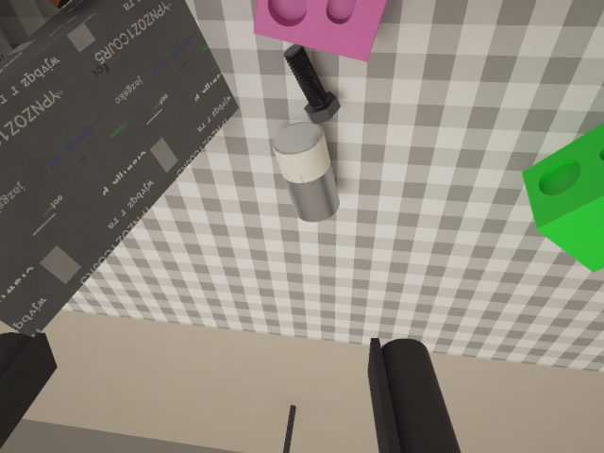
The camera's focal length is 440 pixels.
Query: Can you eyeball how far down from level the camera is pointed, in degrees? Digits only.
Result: 40
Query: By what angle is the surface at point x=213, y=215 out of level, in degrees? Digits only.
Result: 0
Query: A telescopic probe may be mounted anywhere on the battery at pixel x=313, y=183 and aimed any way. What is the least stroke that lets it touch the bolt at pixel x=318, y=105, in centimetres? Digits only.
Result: 0.8
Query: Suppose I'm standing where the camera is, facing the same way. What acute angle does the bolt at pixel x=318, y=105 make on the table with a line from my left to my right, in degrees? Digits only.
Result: 63
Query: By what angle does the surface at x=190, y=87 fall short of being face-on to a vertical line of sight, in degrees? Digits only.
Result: 70
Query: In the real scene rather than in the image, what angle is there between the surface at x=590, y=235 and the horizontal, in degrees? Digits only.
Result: 0
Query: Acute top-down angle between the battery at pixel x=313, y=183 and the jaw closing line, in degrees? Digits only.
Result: 77
